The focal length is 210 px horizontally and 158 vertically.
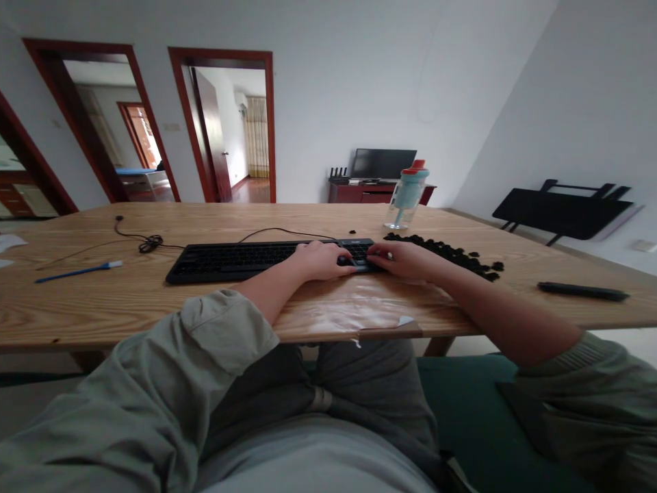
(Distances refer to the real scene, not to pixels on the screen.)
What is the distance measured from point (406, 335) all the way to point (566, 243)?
273.4cm

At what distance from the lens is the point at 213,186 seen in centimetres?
254.2

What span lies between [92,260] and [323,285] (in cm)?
46.3

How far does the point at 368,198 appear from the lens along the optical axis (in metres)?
2.508

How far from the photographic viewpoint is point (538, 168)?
2191 millimetres

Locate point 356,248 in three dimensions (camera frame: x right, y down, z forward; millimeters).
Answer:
(59, 4, 487)

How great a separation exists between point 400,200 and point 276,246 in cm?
39.8

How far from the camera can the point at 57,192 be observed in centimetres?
167.2

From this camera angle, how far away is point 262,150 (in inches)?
225.07

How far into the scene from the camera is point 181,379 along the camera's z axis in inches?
6.50

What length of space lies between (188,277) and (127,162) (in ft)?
22.605

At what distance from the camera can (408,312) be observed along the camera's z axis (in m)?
0.335

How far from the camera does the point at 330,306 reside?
1.056 feet

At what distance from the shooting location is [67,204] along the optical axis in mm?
1743

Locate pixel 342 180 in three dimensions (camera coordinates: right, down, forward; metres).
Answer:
(0.151, -1.010, 2.488)

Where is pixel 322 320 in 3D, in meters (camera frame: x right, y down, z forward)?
(-0.010, 0.134, 0.294)

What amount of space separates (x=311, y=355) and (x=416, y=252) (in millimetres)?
476
